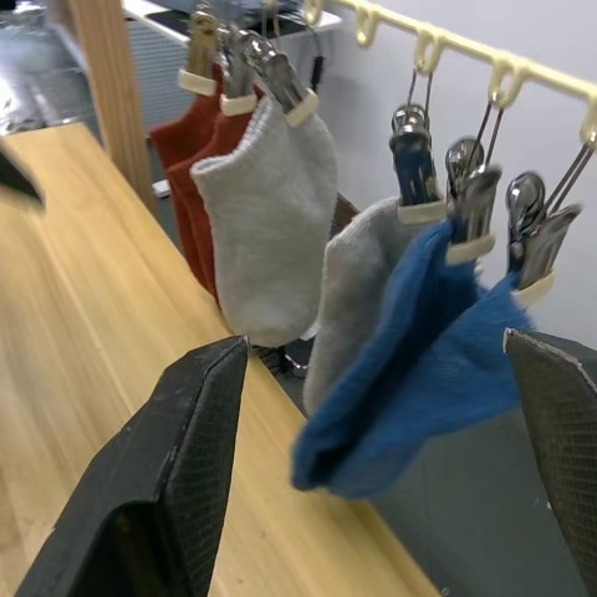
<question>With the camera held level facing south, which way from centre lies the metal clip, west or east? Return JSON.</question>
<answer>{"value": "east"}</answer>
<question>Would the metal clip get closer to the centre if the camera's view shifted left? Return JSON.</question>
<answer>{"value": "yes"}</answer>
